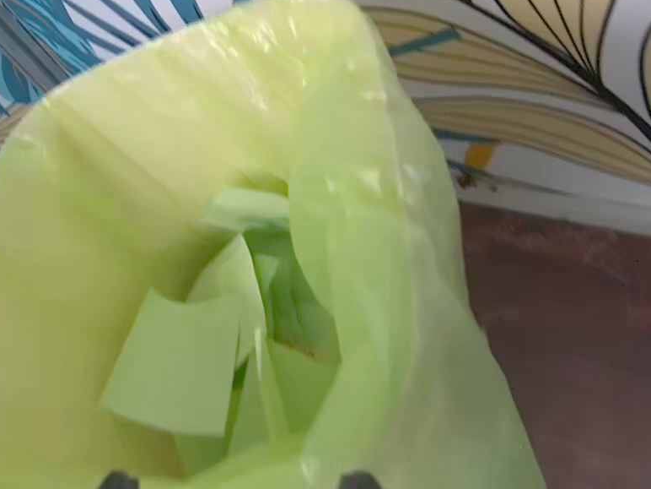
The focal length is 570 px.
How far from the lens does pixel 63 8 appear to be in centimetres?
53.8

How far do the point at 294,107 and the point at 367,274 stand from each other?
138 mm

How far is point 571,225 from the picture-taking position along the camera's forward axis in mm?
454

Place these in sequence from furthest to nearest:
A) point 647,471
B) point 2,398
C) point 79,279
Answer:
point 647,471 → point 79,279 → point 2,398

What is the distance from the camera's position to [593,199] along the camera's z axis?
0.470 metres

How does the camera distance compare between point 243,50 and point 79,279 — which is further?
point 79,279

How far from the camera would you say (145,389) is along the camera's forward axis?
32.3 cm

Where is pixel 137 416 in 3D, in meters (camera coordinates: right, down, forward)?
(-0.107, 0.088, 0.315)

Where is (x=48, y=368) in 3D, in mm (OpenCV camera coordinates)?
(-145, 60, 284)

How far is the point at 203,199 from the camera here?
1.167 ft

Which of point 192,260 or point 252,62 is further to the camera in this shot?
point 192,260

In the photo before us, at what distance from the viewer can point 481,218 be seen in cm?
47.8

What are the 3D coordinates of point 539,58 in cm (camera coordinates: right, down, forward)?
(13.2, -11.2, 37.7)

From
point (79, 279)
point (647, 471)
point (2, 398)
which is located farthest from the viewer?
point (647, 471)

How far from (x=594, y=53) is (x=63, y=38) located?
0.524 meters

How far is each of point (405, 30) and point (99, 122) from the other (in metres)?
0.217

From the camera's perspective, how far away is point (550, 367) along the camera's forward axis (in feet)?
1.363

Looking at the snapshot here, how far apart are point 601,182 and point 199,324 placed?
1.023ft

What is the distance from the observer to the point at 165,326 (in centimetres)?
34.5

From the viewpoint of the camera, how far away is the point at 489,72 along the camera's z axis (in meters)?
0.402

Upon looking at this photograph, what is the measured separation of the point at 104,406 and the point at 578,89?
34.4cm

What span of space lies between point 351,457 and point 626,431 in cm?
29.3

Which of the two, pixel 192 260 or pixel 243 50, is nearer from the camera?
pixel 243 50
